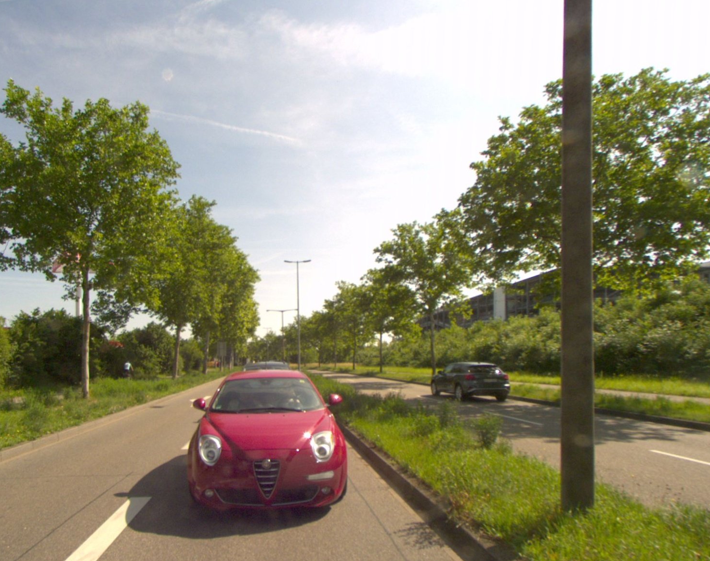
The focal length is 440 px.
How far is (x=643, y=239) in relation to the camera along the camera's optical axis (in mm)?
14690

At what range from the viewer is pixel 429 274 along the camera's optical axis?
3223cm

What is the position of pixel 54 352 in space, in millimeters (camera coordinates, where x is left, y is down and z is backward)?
(17475, 3868, -22523)

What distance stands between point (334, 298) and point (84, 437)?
5488 centimetres

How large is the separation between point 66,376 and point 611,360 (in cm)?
3513

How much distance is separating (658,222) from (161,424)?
1476 cm

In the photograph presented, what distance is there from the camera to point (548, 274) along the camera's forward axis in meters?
20.8

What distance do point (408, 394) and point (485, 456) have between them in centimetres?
1513

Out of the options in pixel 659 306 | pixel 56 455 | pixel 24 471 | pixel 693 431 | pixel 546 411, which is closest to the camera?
pixel 24 471

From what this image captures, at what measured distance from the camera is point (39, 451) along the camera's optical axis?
705cm

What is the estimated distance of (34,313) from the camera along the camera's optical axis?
2516 centimetres

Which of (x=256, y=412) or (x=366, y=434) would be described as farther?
(x=366, y=434)

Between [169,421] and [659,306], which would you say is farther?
[659,306]

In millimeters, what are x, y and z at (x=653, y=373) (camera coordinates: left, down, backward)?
(-16976, 5740, -28791)

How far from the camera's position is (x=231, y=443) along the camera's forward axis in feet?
13.4

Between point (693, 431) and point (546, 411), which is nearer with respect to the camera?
point (693, 431)

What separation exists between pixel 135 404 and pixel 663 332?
2988cm

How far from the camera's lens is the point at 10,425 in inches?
340

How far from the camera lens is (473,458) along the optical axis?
632cm

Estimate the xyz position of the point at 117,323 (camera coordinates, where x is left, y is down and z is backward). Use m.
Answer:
(16.78, 2.79, -28.45)

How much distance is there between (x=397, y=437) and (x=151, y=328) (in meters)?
47.8

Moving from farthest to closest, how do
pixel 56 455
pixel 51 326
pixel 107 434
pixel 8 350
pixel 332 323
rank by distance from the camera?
pixel 332 323, pixel 51 326, pixel 8 350, pixel 107 434, pixel 56 455

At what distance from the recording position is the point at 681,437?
10469mm
